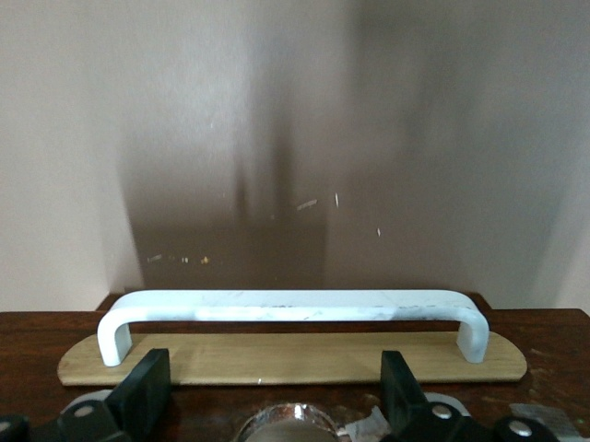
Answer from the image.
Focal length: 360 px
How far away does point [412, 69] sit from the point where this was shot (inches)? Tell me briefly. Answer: 9.8 inches, roughly.
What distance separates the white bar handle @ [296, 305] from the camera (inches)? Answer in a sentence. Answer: That's 7.1 inches.
